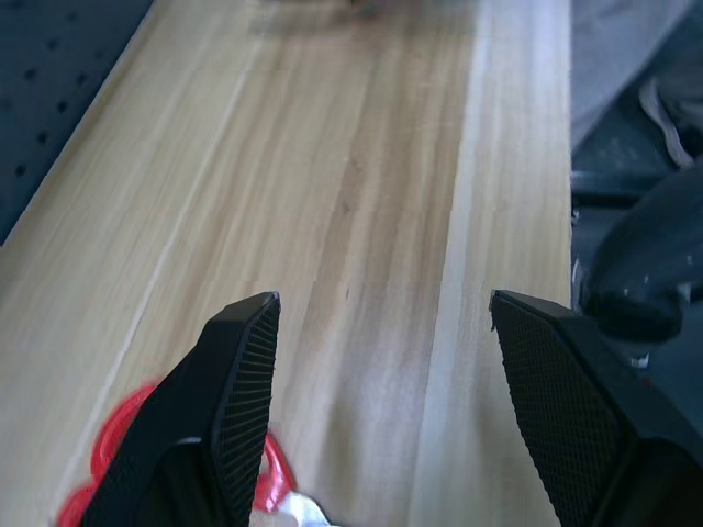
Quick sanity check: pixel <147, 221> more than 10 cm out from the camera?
yes
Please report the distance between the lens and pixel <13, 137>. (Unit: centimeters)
24 cm
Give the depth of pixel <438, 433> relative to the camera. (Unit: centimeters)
17 cm
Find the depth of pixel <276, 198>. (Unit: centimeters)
23 cm
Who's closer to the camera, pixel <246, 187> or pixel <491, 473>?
pixel <491, 473>
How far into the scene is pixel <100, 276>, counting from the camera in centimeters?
23 cm
